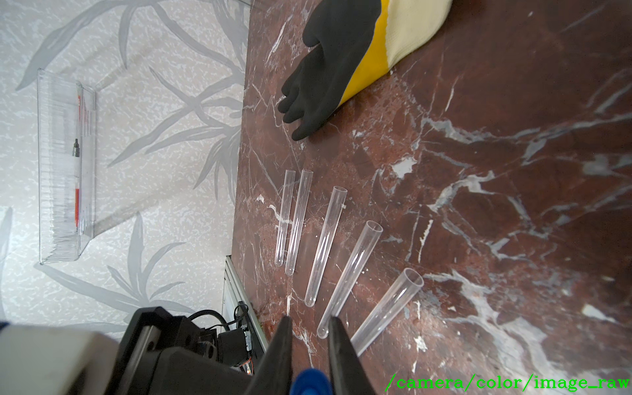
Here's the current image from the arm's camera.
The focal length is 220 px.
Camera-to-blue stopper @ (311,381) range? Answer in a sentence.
Its depth is about 80mm.
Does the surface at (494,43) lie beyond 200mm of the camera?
no
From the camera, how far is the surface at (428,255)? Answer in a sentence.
I'd say 160mm.
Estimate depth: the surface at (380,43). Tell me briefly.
Looks like 185mm.
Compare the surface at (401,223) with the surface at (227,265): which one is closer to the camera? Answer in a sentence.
The surface at (401,223) is closer to the camera.
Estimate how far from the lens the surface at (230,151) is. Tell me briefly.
About 677mm from the camera.
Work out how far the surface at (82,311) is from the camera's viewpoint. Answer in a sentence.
It's about 591mm away.
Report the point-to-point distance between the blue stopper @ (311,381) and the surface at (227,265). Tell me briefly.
Somewhere around 706mm.
